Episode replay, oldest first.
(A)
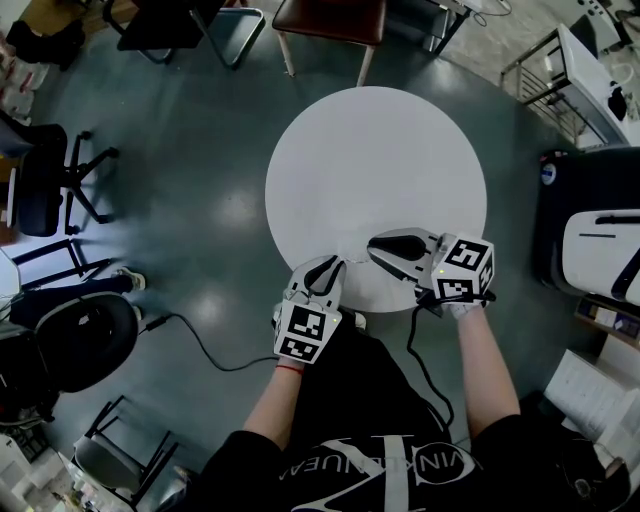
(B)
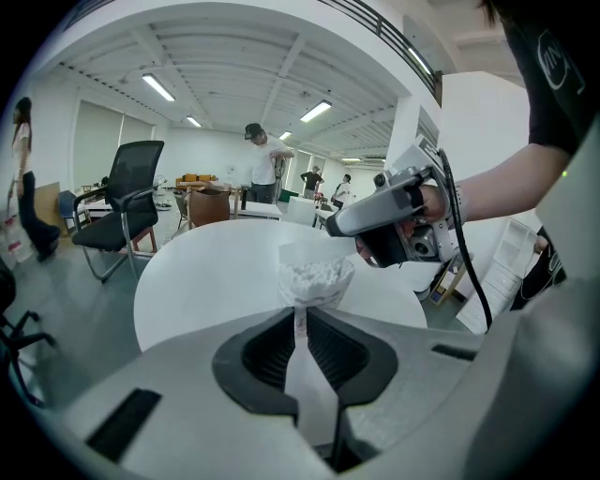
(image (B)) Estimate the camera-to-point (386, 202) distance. 0.11 meters
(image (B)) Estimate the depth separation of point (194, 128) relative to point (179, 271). 3.51 meters
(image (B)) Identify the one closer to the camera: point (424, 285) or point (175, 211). point (424, 285)
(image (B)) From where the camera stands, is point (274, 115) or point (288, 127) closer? point (274, 115)
